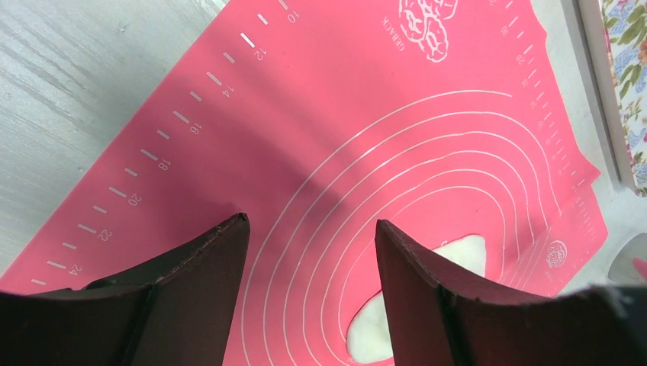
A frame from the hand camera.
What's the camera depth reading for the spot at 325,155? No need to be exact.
160 millimetres
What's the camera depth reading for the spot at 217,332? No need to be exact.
109 millimetres
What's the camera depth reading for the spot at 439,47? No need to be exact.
161 millimetres
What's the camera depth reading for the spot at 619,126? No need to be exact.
234 millimetres
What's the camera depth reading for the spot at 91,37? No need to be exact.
107 millimetres
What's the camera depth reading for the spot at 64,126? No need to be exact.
113 millimetres
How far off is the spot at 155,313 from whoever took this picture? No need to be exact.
70 millimetres
